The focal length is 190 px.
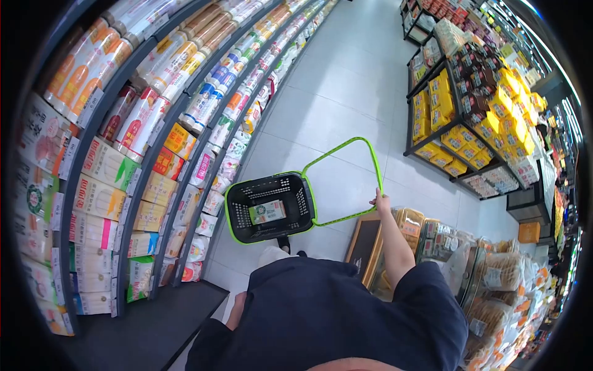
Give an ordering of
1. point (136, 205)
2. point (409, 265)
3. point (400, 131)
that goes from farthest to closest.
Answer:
point (400, 131) → point (136, 205) → point (409, 265)

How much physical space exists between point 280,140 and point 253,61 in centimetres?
76.4

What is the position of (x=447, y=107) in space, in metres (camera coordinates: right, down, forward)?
(1.196, -0.623, 1.119)

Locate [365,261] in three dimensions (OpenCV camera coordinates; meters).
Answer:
(0.419, 0.510, 1.124)

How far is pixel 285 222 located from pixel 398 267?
1117 mm

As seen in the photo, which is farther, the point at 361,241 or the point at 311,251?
the point at 311,251

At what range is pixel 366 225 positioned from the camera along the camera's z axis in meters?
1.311

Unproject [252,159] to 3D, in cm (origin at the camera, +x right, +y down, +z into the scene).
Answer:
(-42.4, -20.9, 160.7)

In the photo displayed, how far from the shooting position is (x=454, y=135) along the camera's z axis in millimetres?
1170

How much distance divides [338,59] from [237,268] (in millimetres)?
2604

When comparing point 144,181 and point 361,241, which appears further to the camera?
point 361,241

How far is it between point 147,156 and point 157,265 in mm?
578

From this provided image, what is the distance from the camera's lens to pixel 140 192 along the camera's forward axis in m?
0.485

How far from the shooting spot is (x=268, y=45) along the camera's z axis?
3.577 feet

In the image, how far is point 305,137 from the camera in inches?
66.88

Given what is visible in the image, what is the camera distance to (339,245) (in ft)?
5.096

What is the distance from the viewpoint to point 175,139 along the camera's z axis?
2.297 feet

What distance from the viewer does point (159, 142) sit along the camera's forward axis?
1.753 ft

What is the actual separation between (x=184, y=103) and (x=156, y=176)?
337 millimetres

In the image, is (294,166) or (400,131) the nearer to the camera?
(294,166)

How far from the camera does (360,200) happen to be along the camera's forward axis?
1.626 meters

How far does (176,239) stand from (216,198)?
46.9cm

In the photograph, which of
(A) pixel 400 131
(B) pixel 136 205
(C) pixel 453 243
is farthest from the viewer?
(A) pixel 400 131
